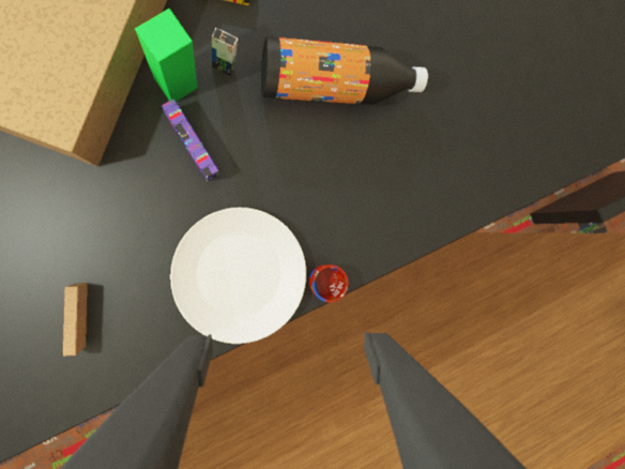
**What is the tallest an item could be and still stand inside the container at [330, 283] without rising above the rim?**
approximately 3cm

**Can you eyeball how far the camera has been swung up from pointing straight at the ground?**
approximately 13 deg

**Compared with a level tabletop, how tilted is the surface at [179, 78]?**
approximately 90 deg

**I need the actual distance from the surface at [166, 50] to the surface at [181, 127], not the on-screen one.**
approximately 11cm

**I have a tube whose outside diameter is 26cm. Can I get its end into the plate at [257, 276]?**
no

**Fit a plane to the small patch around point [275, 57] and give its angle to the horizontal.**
approximately 1 deg

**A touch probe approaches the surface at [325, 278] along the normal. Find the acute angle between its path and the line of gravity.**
approximately 0 deg

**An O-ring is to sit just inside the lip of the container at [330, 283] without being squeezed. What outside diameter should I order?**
approximately 4cm

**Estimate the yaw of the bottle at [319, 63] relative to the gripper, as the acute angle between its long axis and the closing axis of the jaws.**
approximately 2 deg

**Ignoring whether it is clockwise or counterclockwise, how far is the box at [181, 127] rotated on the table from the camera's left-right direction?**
approximately 58 deg

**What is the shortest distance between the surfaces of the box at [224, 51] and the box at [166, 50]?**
approximately 3cm

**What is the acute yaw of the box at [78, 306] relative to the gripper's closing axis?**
approximately 89 deg

